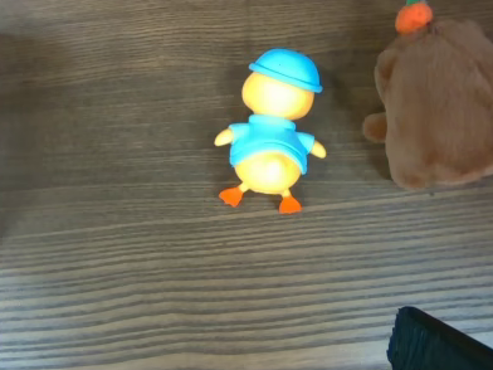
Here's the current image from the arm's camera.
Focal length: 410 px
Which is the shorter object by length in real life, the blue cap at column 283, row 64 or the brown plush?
the blue cap
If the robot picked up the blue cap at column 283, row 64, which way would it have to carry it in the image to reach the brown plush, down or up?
down
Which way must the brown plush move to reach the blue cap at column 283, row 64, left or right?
left
